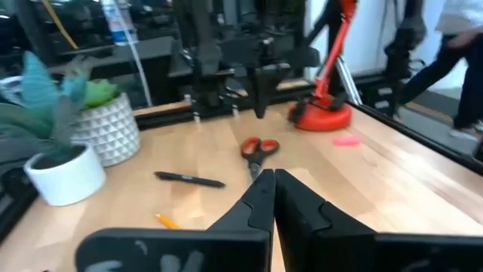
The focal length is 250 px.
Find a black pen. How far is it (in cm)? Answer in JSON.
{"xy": [164, 176], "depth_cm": 44.9}
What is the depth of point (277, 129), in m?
0.58
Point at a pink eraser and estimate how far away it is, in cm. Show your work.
Pixel: (344, 140)
Edge pixels: (333, 141), (359, 141)
Apparent size = 359 - 333 = 26 px
True size ~ 5.1 cm
Distance from the camera = focal length * true size / apparent size = 250 * 5.1 / 26 = 49.0 cm
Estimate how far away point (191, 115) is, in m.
0.68
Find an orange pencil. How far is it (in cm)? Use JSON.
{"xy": [167, 222], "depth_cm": 35.1}
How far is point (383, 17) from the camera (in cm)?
317.5
